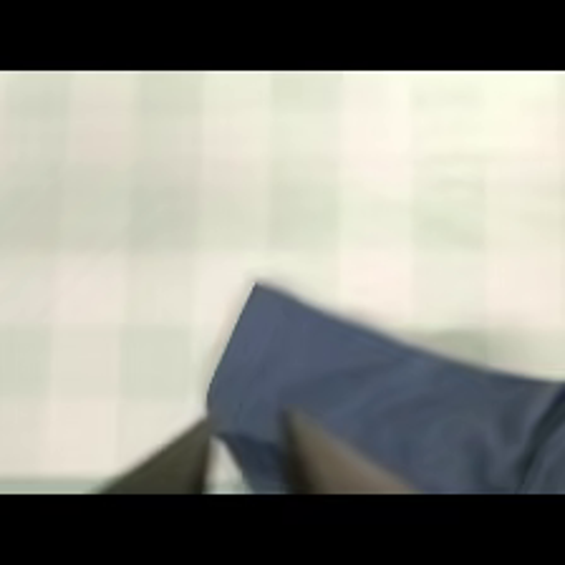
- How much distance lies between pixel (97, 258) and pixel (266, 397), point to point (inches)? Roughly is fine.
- 5 inches
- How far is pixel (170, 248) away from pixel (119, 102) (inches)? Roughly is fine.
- 4 inches
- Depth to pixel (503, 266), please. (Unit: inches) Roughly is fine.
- 12 inches
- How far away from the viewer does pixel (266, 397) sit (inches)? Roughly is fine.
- 12 inches
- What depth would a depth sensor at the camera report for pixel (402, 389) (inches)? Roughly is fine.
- 12 inches
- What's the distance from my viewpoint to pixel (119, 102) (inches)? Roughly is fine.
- 13 inches
